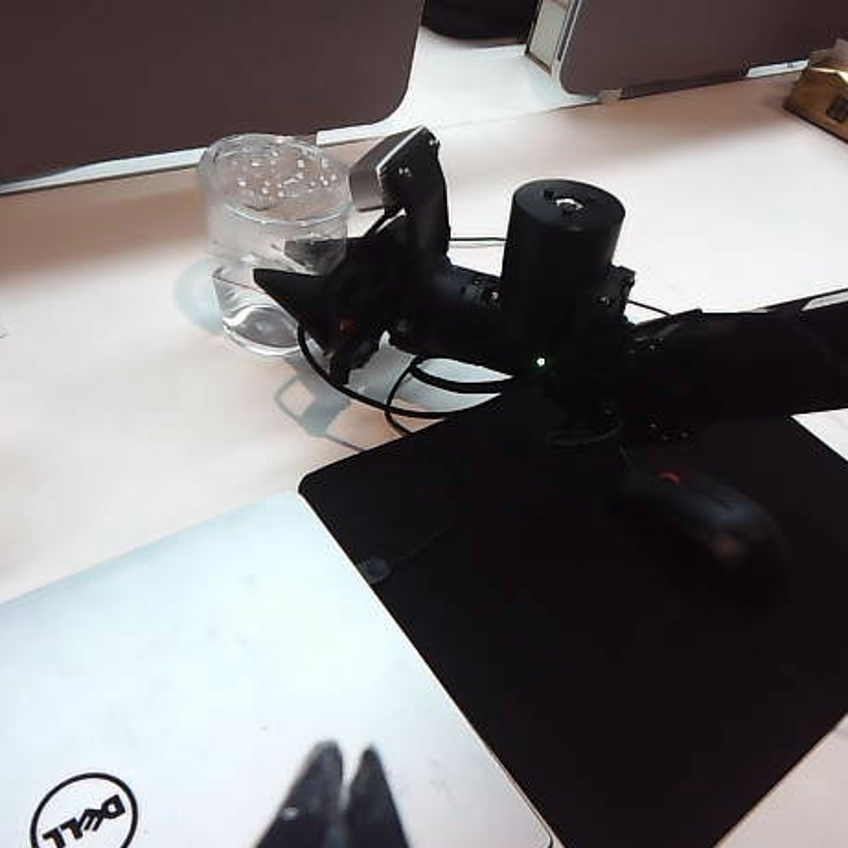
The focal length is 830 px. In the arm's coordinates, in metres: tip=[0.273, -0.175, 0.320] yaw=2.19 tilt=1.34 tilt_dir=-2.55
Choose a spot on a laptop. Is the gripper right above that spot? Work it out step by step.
Laptop: at (102, 736)
Spot straight below the gripper: below the picture
Offset right in the picture: about -0.097 m
Offset up in the picture: about 0.134 m
Picture right, in the arm's axes = (cos(yaw), sin(yaw)) = (cos(2.19), sin(2.19)) = (-0.580, 0.814)
Picture up, in the arm's axes = (-sin(yaw), cos(yaw)) = (-0.814, -0.580)
Move = offset right * picture right + offset up * picture up = -0.097 * (-0.580, 0.814) + 0.134 * (-0.814, -0.580) = (-0.053, -0.157) m
Goal = tip + move = (0.273, -0.175) + (-0.053, -0.157) = (0.220, -0.332) m
Length of the move = sqrt((-0.053)^2 + (-0.157)^2) = 0.166 m
Lined up (within 0.02 m)? 0.166 >= 0.02, so no
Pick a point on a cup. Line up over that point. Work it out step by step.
Cup: at (273, 241)
Spot straight below the gripper: below the picture
Offset right in the picture: about -0.066 m
Offset up in the picture: about 0.396 m
Picture right, in the arm's axes = (cos(yaw), sin(yaw)) = (cos(2.19), sin(2.19)) = (-0.580, 0.814)
Picture up, in the arm's axes = (-sin(yaw), cos(yaw)) = (-0.814, -0.580)
Move = offset right * picture right + offset up * picture up = -0.066 * (-0.580, 0.814) + 0.396 * (-0.814, -0.580) = (-0.284, -0.283) m
Goal = tip + move = (0.273, -0.175) + (-0.284, -0.283) = (-0.011, -0.458) m
Length of the move = sqrt((-0.284)^2 + (-0.283)^2) = 0.401 m
Lined up before moving (within 0.02 m)? 0.401 >= 0.02, so no
